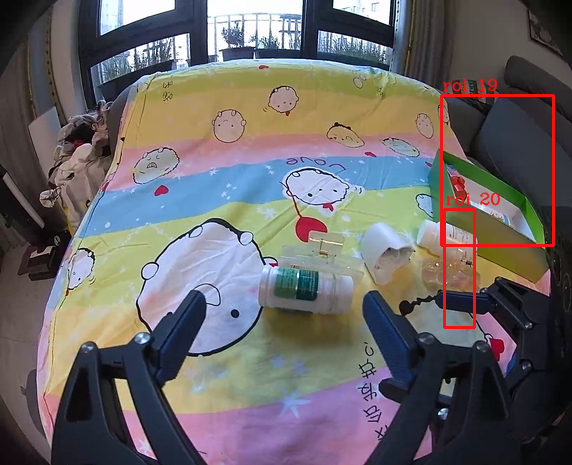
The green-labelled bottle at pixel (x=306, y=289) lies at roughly 17.9 cm from the camera.
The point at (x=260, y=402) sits 13.6 cm from the camera.
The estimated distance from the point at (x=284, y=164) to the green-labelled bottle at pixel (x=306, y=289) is 26.8 cm.
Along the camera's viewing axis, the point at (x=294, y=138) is 46.8 cm out.
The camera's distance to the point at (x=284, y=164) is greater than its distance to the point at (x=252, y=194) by 6.7 cm.
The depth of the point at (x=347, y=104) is 49.3 cm.
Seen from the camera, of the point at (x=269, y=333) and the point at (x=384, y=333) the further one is the point at (x=269, y=333).
